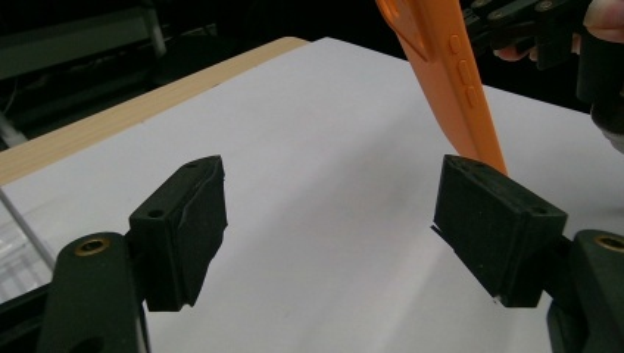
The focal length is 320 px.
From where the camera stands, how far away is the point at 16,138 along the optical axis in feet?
4.303

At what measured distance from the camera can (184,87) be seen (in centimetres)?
49.9

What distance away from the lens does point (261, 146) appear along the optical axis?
1.212 feet

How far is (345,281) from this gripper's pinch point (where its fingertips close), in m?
0.157

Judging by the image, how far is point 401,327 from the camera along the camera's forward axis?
225 mm

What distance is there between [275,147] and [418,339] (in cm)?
23.7

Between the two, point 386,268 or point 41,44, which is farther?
point 41,44

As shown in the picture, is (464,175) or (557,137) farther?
(557,137)

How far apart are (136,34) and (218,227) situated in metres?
1.831

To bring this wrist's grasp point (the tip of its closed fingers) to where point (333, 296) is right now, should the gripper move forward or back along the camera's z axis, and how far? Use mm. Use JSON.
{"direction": "forward", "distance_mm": 127}

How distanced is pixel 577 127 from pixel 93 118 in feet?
2.151

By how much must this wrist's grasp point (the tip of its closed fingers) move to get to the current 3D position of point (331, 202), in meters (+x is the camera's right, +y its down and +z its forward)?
(0.010, 0.019, 0.197)

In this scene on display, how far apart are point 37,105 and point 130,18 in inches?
24.46

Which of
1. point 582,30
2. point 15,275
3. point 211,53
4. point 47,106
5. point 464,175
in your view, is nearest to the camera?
point 464,175

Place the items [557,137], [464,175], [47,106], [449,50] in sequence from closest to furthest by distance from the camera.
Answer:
[464,175] → [449,50] → [557,137] → [47,106]

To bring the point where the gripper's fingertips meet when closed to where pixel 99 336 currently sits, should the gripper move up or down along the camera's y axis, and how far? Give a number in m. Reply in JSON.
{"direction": "down", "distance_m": 0.018}

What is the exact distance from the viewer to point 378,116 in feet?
1.390

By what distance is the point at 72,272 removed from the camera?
6.1 centimetres

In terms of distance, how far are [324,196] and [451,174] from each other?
22.3cm

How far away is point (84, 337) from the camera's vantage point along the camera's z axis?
4.8cm

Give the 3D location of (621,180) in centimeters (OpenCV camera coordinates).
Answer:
(34.1, 0.5, 34.6)

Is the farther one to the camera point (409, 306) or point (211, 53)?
point (211, 53)

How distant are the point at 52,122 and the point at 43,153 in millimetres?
1381

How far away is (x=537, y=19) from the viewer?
16.7cm

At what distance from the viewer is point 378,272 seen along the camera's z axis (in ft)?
0.839

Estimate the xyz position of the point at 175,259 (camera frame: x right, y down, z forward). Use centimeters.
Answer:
(-3.1, 1.9, 7.3)

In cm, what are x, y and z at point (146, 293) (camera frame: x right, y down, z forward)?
(-3.9, 2.8, 7.4)
